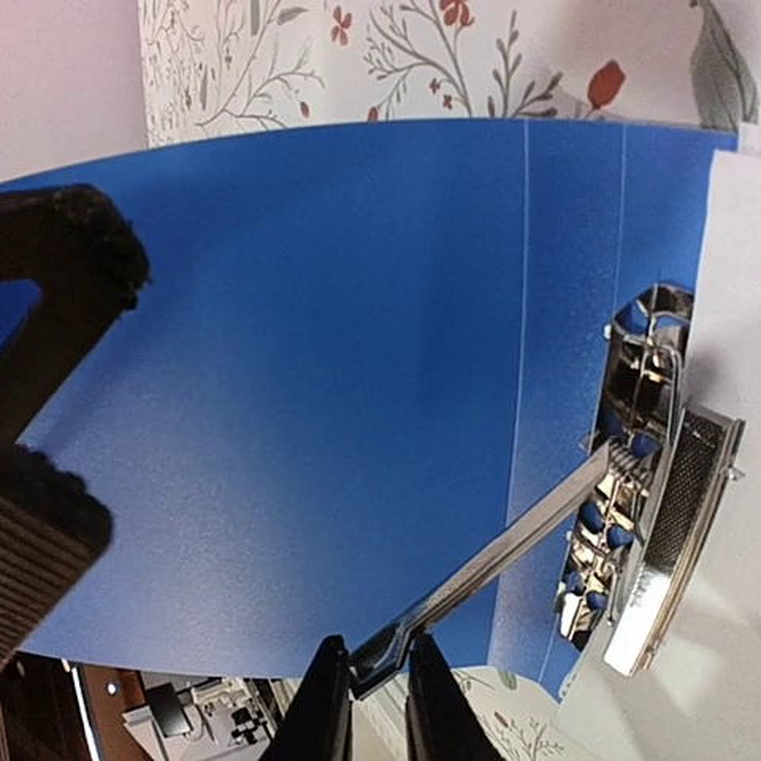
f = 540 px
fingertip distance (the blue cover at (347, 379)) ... 2 inches.
